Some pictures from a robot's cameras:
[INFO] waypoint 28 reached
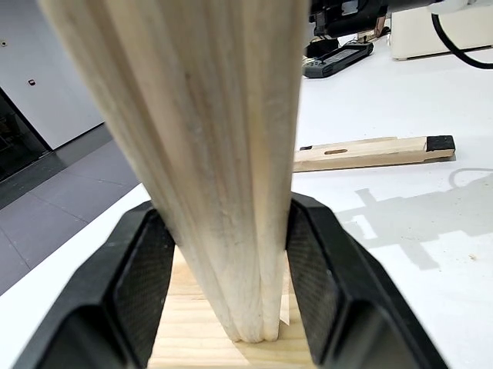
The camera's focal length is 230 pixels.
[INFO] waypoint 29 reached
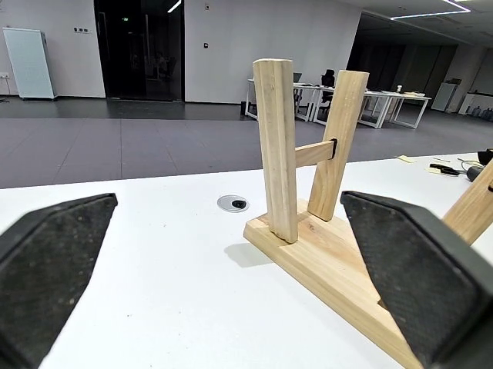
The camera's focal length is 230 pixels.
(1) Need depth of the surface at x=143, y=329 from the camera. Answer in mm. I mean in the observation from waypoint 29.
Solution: 216 millimeters.
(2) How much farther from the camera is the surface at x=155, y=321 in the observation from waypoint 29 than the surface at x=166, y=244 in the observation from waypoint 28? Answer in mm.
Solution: 142 millimeters.
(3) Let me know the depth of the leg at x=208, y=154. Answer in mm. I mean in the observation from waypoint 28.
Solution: 58 millimeters.
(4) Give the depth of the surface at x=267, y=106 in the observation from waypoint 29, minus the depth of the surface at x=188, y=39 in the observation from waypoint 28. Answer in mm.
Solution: 199 millimeters.
